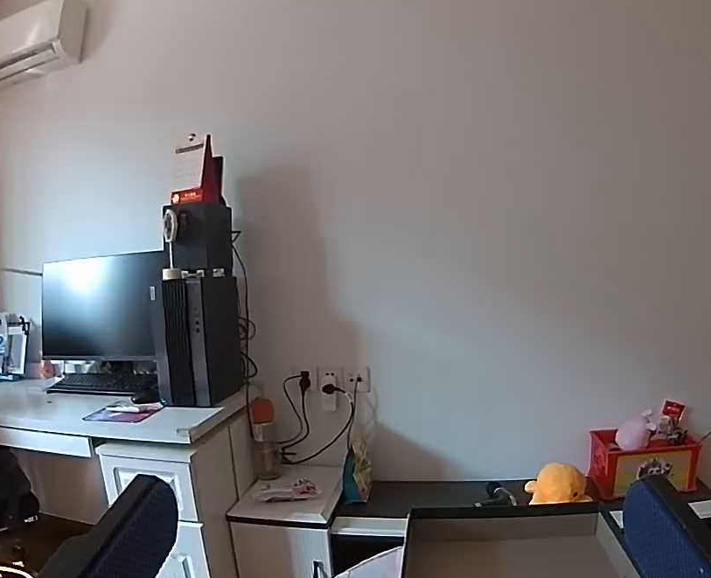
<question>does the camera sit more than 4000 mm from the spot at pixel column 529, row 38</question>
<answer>No</answer>
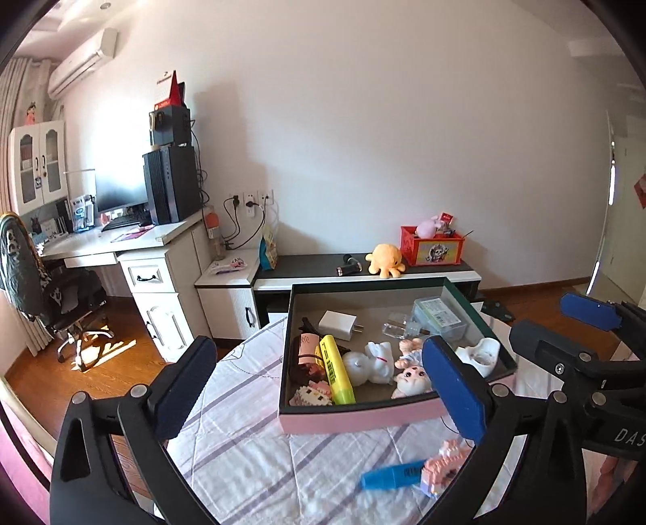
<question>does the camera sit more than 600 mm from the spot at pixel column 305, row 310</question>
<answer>No</answer>
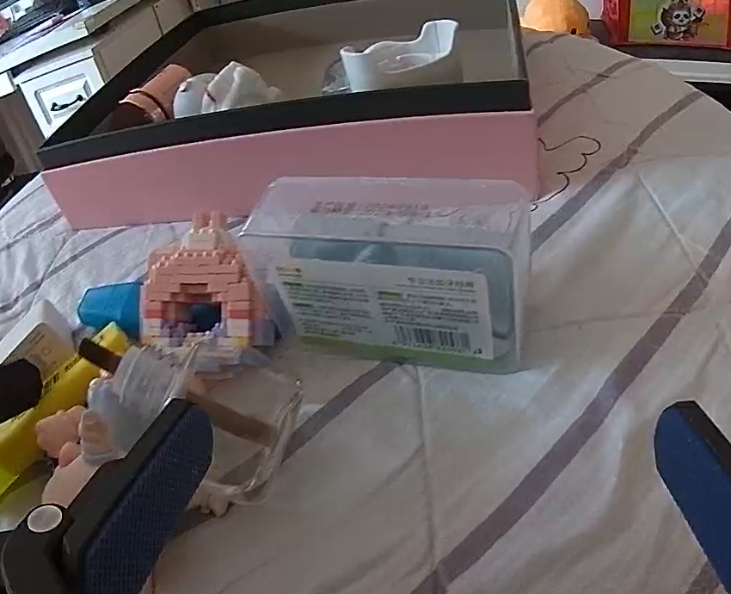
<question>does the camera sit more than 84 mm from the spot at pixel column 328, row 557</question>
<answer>Yes</answer>
